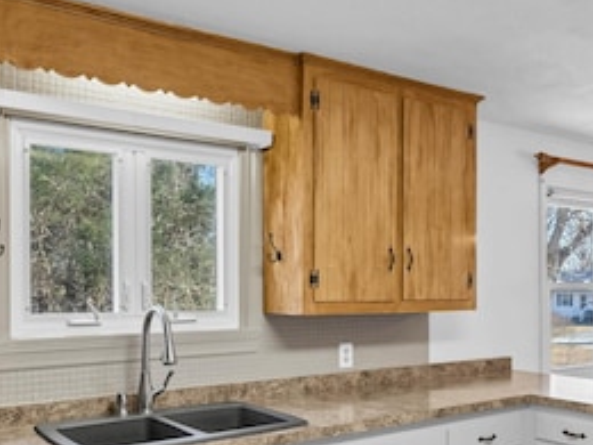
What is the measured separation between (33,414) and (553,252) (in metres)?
3.48

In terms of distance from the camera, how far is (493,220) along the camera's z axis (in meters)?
4.32

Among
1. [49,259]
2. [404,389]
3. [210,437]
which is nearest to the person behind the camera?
[210,437]

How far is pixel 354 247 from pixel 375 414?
2.51 feet

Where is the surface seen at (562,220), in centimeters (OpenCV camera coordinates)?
(178, -1, 490)

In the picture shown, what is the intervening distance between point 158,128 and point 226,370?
1025 mm

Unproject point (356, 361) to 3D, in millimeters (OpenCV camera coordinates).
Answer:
(290, 672, 3470)

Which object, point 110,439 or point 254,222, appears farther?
point 254,222

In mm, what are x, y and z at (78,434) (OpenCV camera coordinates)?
(-760, 744, 2526)

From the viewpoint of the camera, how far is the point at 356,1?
2.53 metres

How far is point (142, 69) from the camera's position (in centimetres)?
270

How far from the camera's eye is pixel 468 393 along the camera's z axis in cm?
328

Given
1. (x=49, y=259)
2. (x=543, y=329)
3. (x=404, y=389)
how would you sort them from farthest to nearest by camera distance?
(x=543, y=329) → (x=404, y=389) → (x=49, y=259)

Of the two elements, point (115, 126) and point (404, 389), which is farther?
point (404, 389)

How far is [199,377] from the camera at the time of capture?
2969mm

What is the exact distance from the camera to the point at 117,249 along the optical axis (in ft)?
9.62

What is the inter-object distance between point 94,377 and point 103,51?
118 centimetres

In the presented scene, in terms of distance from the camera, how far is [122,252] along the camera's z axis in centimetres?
294

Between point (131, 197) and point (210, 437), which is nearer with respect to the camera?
point (210, 437)

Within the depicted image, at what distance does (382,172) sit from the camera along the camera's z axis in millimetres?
3294

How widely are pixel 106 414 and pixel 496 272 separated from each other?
8.22 ft

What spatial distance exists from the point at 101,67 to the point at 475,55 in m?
1.52

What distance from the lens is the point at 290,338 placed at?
3266 mm
